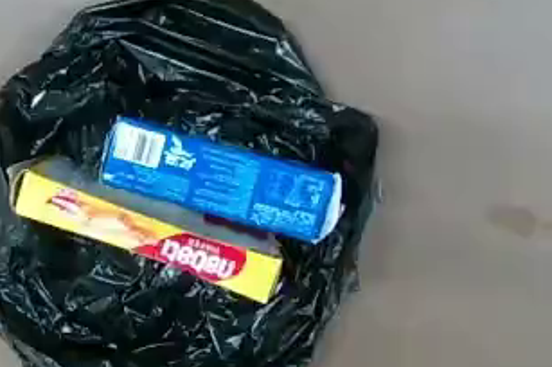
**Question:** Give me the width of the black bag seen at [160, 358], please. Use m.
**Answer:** 0.331 m

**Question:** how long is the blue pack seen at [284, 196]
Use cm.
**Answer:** 18.7 cm

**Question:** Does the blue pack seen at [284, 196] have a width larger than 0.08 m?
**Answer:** no

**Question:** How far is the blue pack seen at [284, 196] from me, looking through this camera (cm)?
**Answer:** 54.2 cm

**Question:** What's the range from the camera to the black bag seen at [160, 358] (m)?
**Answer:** 0.621 m

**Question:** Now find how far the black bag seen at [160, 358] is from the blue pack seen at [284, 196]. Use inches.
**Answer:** 7.8 in

